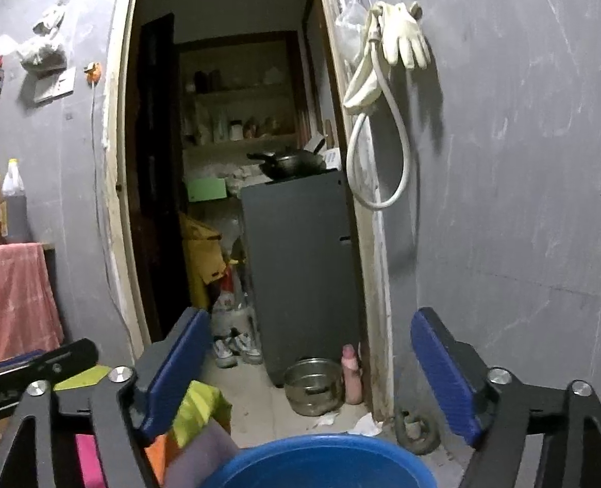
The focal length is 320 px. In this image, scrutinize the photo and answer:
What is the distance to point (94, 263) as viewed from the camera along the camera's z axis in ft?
2.505

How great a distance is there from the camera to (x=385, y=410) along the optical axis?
0.919 m

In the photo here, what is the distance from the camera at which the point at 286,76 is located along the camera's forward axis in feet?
6.638

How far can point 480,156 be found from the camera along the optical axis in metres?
0.519

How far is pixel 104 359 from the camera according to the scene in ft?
2.560

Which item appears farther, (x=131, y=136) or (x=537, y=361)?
(x=131, y=136)

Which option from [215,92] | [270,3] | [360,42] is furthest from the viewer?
[215,92]

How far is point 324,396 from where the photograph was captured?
3.348 ft

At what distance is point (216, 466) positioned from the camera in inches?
13.12

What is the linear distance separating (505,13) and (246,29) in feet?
6.740

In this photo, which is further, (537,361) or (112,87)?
(112,87)

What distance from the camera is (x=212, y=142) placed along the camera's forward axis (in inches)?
78.66

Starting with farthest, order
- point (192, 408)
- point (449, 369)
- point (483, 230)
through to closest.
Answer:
1. point (483, 230)
2. point (192, 408)
3. point (449, 369)

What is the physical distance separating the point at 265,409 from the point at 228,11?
7.271 feet

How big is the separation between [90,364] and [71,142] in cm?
87.2

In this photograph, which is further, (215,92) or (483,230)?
(215,92)

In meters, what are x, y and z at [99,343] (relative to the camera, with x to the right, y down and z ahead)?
(-0.597, 0.304, 0.775)

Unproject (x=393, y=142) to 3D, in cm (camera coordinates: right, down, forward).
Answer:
(25.6, -27.8, 81.8)

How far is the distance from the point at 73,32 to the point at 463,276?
1.368 metres

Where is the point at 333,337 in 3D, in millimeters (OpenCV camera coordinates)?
(132, 384, 1250)

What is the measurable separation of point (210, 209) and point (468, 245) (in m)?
1.638

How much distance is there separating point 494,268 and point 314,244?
76.8 centimetres

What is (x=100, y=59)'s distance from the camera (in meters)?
0.713
